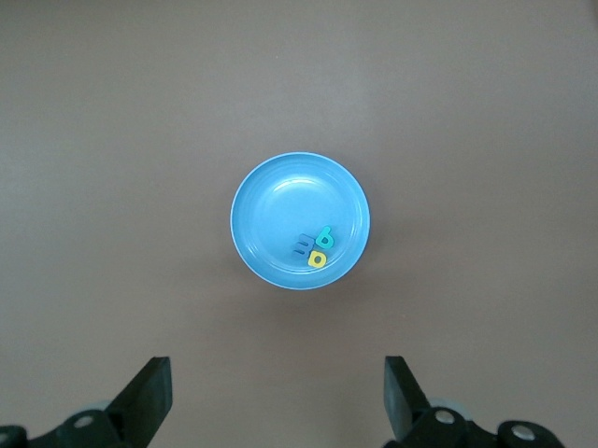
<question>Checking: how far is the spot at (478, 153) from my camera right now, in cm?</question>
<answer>51.5 cm</answer>
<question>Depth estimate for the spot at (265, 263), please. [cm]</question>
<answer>53.4 cm</answer>
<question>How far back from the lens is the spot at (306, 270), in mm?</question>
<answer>537 mm</answer>
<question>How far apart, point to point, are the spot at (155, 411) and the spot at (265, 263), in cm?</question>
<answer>40.0 cm</answer>
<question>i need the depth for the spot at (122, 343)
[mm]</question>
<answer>576 mm</answer>
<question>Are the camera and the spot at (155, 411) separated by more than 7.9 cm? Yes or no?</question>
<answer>Yes</answer>
